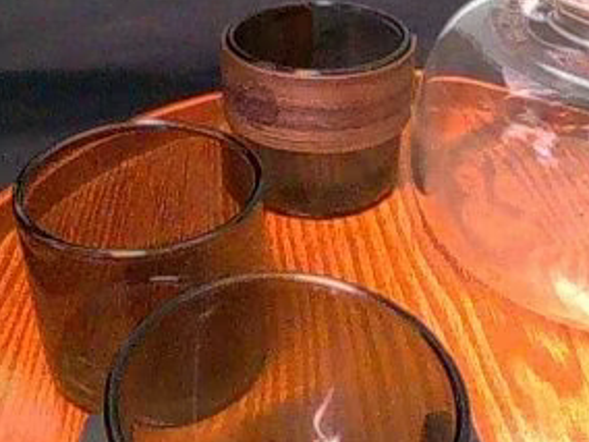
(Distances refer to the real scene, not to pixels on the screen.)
**Question:** Based on this photo, what's the distance between pixel column 347, row 185 and pixel column 241, row 34?
**Answer:** 7.2 cm

**Question:** whats closer to the camera pixel column 237, row 314 or pixel column 11, row 308
**Answer:** pixel column 237, row 314

**Question:** Estimate the camera's range to pixel column 235, row 117.
**Answer:** 30.2 cm

**Question:** Of pixel column 347, row 185 and pixel column 65, row 11, which lies nearer to the camera?
**Answer:** pixel column 347, row 185

**Question:** Pixel column 79, row 289 vs pixel column 241, row 34, which is nearer the lens?
**Answer:** pixel column 79, row 289

**Question:** So how far is pixel column 237, row 314 from pixel column 11, row 308?
**Answer:** 11.4 cm

